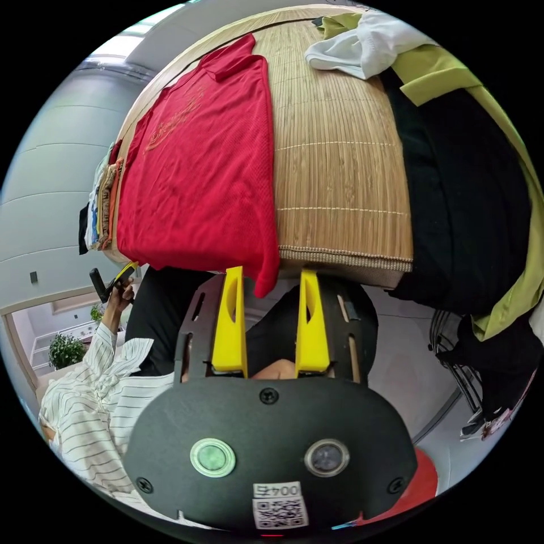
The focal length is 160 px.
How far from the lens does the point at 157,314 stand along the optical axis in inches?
16.40

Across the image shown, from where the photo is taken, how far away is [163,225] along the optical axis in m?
0.25

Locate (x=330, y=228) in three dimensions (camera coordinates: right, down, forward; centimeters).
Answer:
(5.2, -4.3, 13.5)

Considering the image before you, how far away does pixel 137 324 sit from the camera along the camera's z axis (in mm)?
388

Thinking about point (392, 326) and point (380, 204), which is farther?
point (392, 326)

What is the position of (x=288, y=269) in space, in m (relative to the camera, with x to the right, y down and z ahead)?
(0.019, -0.007, 0.185)

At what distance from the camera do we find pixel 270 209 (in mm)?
147

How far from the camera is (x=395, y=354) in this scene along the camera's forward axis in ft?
2.08

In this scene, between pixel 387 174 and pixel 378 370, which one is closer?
pixel 387 174

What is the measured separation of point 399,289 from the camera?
6.69 inches

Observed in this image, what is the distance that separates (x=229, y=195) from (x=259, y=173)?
51 millimetres

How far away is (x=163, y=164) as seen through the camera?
0.25 meters

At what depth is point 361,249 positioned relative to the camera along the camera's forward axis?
0.12 m

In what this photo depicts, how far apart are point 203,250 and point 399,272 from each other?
0.24 metres

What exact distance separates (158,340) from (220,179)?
1.569 ft

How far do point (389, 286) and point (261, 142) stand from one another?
0.23 meters

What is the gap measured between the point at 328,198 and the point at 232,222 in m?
0.11

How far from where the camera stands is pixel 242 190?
161 millimetres

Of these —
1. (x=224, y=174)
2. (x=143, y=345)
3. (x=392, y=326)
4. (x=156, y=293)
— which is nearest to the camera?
(x=224, y=174)

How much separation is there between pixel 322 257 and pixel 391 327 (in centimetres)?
81.0

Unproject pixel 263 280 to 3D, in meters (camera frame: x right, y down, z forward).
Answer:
(-0.010, 0.006, 0.167)

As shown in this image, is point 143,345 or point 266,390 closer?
point 266,390

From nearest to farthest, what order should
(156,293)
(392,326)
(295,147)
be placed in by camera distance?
(295,147) → (156,293) → (392,326)
